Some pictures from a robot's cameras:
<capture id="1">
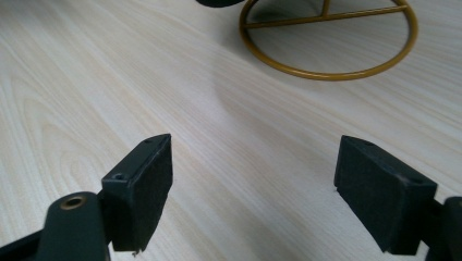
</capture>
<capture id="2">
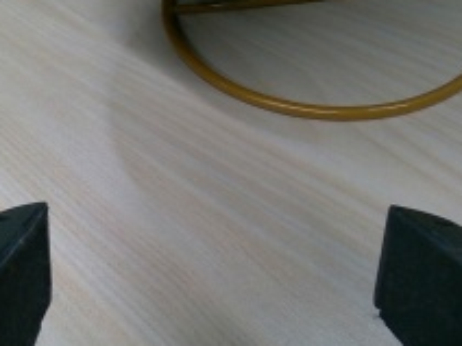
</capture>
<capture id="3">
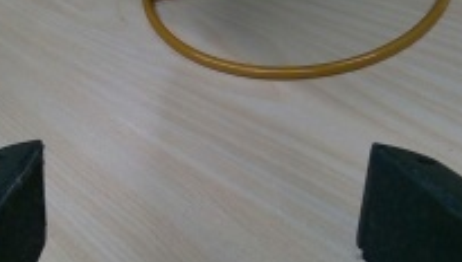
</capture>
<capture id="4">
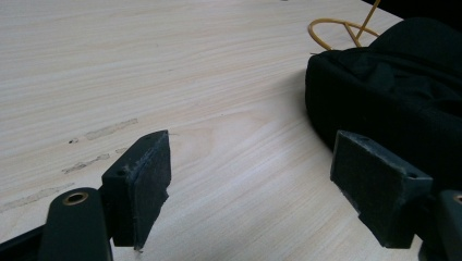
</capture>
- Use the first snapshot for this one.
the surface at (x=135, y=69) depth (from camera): 0.22 m
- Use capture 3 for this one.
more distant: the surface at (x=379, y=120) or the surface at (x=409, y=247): The surface at (x=379, y=120)
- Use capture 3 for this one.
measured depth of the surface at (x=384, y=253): 0.10 m
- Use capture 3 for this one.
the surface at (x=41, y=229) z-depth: 0.09 m
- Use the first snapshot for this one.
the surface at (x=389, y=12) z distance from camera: 0.22 m
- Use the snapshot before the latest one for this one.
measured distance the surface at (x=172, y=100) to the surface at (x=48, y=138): 0.06 m
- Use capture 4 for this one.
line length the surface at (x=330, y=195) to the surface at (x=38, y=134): 0.22 m
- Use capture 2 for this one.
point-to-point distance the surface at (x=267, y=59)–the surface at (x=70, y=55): 0.09 m
